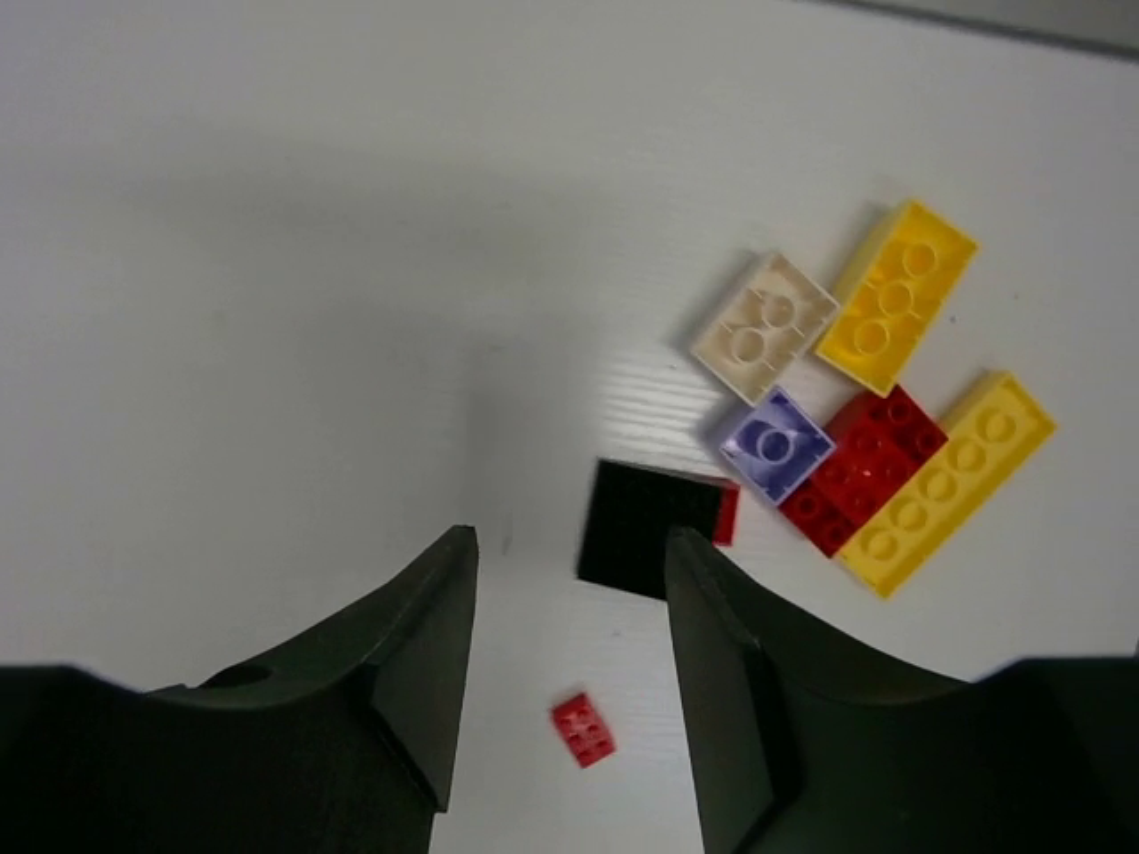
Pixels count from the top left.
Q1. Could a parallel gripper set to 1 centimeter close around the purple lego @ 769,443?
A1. No.

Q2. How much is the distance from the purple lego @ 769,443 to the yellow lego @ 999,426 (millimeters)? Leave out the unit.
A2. 96

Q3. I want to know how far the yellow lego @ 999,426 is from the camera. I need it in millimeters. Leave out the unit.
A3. 274

